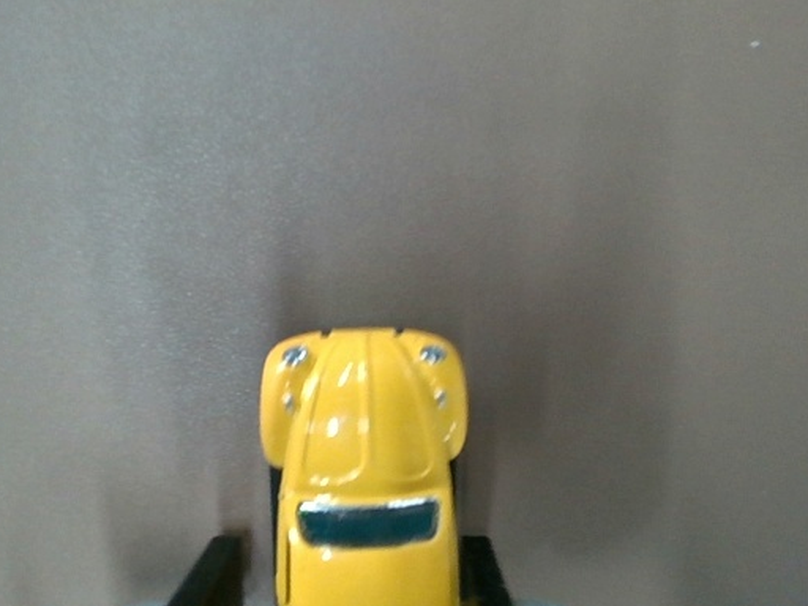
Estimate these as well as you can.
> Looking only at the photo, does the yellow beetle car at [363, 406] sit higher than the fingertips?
yes
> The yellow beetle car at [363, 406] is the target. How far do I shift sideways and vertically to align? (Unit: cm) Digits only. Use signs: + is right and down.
0.6, -5.3
